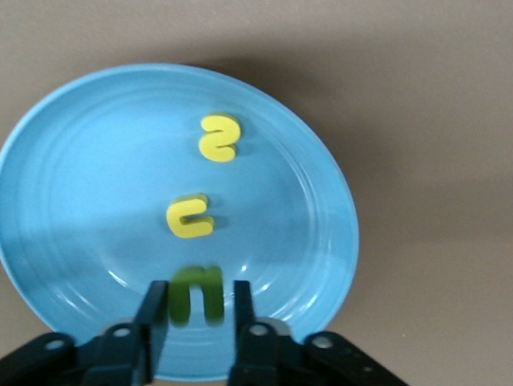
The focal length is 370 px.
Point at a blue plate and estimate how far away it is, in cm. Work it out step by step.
Position in the image: (88, 207)
Edge pixels: (5, 142), (345, 296)
Span in pixels = √((345 − 5)² + (296 − 142)²) = 373 px
True span ≈ 19.2 cm
Distance = focal length × true span ÷ span in pixels = 370 × 19.2 ÷ 373 = 19.0 cm
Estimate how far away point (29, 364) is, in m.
0.099
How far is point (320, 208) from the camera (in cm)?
19.3
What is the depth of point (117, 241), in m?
0.217
